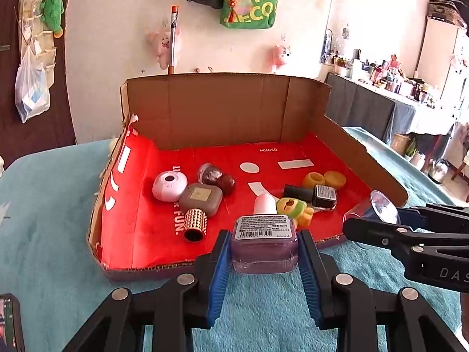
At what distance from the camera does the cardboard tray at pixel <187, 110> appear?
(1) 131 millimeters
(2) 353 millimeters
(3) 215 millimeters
2
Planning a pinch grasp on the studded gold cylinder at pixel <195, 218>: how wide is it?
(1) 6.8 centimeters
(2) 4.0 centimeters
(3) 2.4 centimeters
3
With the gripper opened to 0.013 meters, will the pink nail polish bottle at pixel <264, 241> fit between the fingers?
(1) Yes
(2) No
2
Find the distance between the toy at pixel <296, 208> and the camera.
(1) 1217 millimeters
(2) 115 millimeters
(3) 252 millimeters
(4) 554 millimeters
3
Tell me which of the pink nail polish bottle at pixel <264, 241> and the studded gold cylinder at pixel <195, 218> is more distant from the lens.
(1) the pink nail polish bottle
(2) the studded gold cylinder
2
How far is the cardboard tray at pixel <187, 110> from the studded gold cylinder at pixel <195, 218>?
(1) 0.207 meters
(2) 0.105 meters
1
